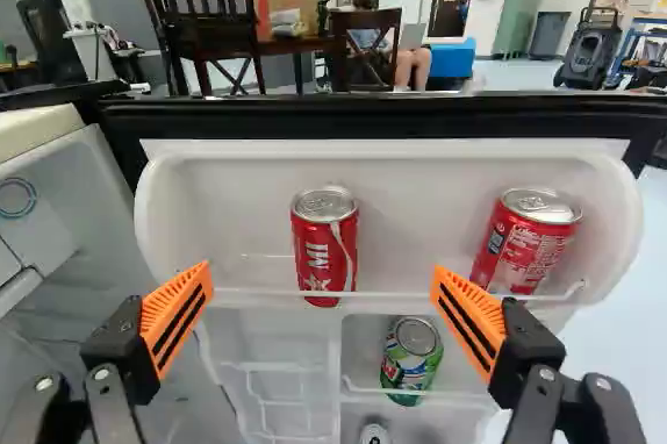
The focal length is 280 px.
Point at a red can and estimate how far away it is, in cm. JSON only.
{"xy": [325, 212], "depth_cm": 21.8}
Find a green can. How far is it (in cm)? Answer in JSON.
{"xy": [413, 351], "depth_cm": 31.3}
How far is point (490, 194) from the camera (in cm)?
24.3
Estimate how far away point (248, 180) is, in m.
0.257
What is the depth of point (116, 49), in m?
2.307
